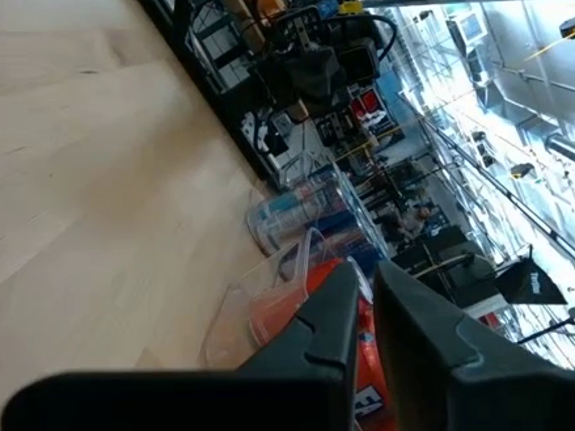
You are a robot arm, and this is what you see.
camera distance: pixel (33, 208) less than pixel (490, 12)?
yep
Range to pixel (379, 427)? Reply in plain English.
About 0.38m from the camera.
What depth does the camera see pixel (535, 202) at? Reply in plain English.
The depth is 4.69m.
